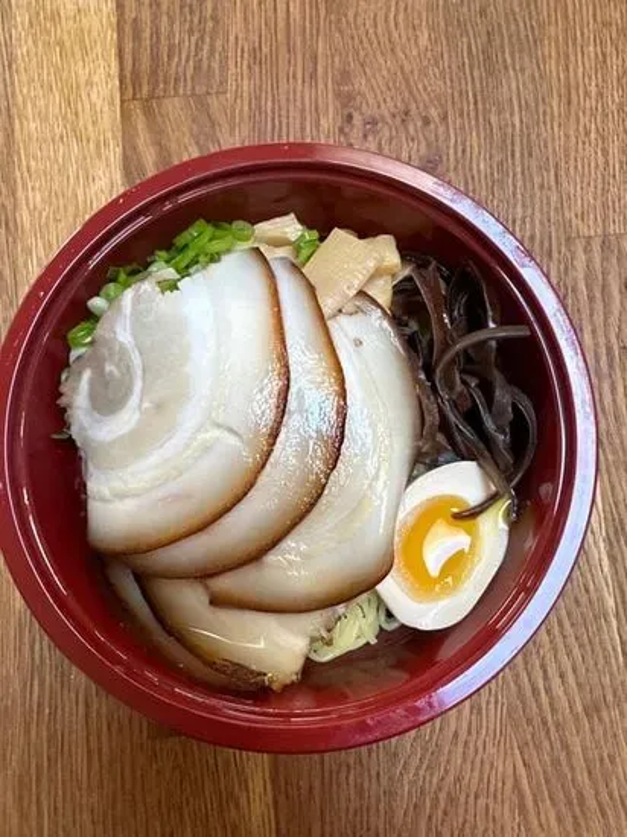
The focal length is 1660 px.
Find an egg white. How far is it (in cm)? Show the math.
Location: (486, 542)
Opposite edges: (425, 629), (475, 463)
Apparent size = √((475 - 425)² + (629 - 463)²) = 173 px
True size ≈ 5.5 cm
Distance = focal length · true size / apparent size = 1660 · 5.5 / 173 = 52.8 cm
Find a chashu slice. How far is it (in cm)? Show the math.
Location: (288, 454)
Opposite edges: (215, 572), (315, 295)
Apparent size = √((315 - 215)² + (572 - 295)²) = 294 px
True size ≈ 8.9 cm
Distance = focal length · true size / apparent size = 1660 · 8.9 / 294 = 50.3 cm
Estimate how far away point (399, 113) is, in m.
0.588
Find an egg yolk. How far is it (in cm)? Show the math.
Location: (436, 548)
Opposite edges: (425, 598), (448, 496)
Apparent size = √((448 - 425)² + (598 - 496)²) = 105 px
True size ≈ 3.3 cm
Distance = focal length · true size / apparent size = 1660 · 3.3 / 105 = 52.2 cm
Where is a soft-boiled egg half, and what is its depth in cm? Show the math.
Location: (445, 548)
Opposite edges: (419, 627), (471, 463)
Apparent size = √((471 - 419)² + (627 - 463)²) = 172 px
True size ≈ 5.5 cm
Distance = focal length · true size / apparent size = 1660 · 5.5 / 172 = 53.1 cm
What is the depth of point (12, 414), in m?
0.520
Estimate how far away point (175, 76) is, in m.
0.589
